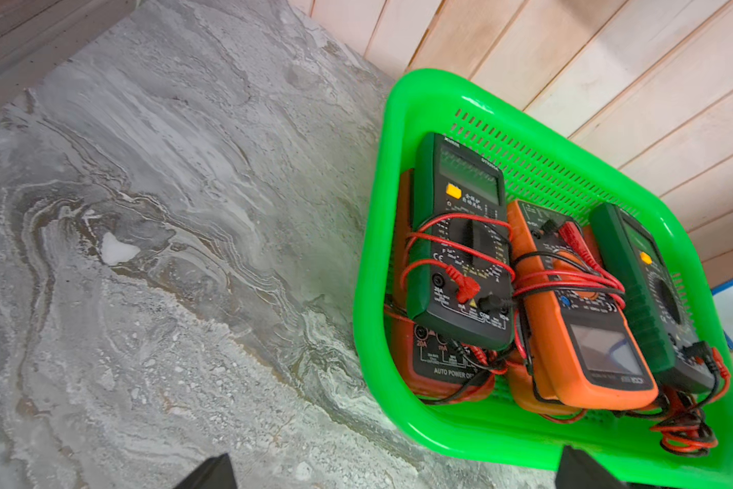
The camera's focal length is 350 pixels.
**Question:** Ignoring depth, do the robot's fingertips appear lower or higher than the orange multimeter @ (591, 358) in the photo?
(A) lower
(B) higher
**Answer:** A

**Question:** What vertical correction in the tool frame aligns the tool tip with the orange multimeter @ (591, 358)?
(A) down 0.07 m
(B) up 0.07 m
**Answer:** A

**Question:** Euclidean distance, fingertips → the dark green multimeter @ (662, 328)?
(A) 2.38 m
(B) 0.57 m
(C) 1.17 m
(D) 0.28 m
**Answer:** D

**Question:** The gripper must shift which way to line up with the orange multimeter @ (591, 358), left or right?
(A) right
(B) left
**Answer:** A

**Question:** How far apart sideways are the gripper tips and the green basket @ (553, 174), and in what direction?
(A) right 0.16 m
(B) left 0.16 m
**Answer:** A

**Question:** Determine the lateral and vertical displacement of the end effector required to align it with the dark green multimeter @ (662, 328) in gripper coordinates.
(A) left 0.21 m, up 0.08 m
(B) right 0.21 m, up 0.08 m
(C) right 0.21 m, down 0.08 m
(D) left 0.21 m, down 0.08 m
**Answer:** C

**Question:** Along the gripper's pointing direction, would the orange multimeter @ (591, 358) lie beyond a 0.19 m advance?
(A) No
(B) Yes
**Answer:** A

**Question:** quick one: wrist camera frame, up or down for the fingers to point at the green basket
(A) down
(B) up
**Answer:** B

